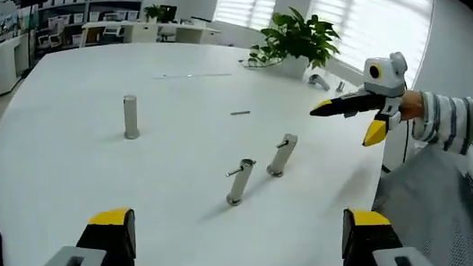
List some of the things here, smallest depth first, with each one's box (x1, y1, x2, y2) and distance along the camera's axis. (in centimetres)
- small gray metal rod: [226, 159, 256, 206], 18.9 cm
- small gray metal rod: [267, 133, 297, 177], 25.2 cm
- green potted plant: [246, 7, 340, 79], 82.4 cm
- white desk: [81, 21, 220, 47], 226.4 cm
- green potted plant: [144, 4, 165, 23], 261.0 cm
- white storage bin: [90, 12, 100, 21], 303.7 cm
- white storage bin: [127, 11, 139, 21], 371.7 cm

